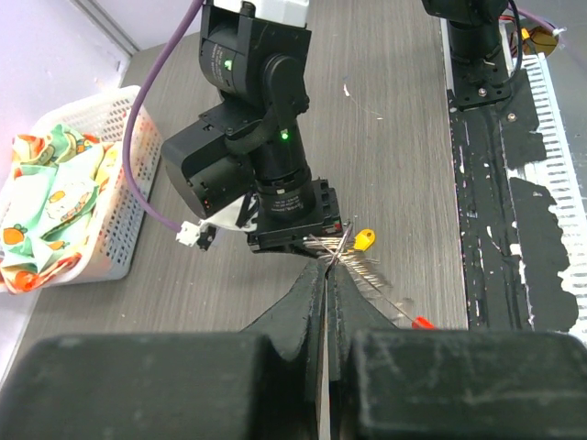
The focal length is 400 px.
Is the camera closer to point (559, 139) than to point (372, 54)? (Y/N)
Y.
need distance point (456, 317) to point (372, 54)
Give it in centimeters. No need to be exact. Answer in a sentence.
A straight line from point (456, 317) to point (372, 54) would be 44 cm long.
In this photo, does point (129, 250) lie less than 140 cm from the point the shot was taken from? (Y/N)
Y.
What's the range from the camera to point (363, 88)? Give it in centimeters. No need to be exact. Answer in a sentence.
The z-distance from the camera to point (363, 88) is 61 cm.
